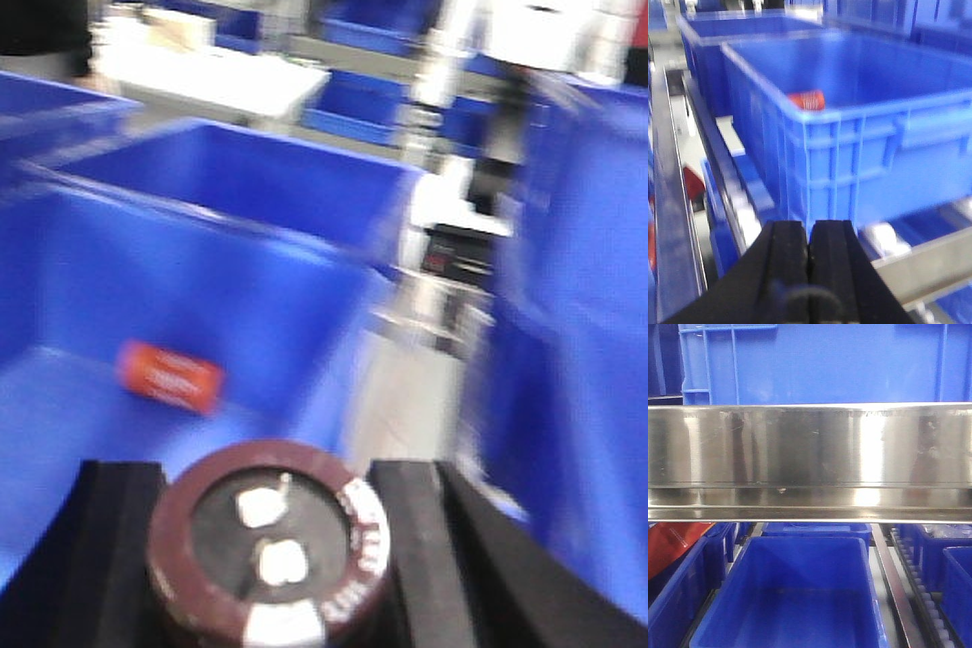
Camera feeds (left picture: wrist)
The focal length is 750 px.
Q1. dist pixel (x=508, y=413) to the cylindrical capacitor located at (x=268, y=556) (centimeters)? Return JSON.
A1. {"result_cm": 57.4}

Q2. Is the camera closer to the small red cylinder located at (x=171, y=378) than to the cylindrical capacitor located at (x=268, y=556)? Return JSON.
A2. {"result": false}

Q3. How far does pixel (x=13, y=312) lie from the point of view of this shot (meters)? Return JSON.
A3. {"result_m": 0.598}

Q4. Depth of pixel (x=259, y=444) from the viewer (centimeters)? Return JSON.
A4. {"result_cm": 9.6}

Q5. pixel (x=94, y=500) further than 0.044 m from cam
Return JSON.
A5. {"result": true}

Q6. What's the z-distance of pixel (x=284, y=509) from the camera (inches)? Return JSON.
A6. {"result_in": 3.4}

